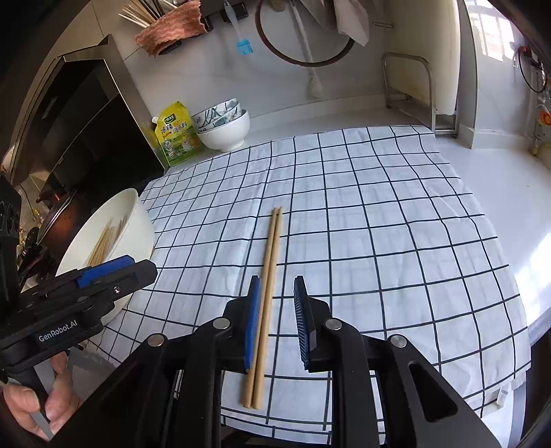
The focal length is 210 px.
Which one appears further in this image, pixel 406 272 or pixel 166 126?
pixel 166 126

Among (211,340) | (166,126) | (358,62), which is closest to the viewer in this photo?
(211,340)

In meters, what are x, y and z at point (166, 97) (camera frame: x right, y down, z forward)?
(-0.312, -0.391, 0.446)

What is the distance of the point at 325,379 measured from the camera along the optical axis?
0.450 feet

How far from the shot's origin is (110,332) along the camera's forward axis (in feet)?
0.724

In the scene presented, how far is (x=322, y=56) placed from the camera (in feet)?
1.206

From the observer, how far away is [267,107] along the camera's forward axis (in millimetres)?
492

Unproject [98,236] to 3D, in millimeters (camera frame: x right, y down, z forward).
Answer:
(-423, 2, 374)

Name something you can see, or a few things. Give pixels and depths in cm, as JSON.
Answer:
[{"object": "checked cloth", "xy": [361, 224], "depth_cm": 23.0}]

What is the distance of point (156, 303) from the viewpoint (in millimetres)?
238

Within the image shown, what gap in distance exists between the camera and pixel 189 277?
251 mm

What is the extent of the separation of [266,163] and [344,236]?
0.223 meters

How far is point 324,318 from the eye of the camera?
0.279 ft

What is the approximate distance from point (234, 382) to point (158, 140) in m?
0.635

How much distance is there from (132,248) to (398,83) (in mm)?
629

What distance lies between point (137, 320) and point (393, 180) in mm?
402

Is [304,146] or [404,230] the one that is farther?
[304,146]

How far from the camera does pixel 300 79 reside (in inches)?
16.90
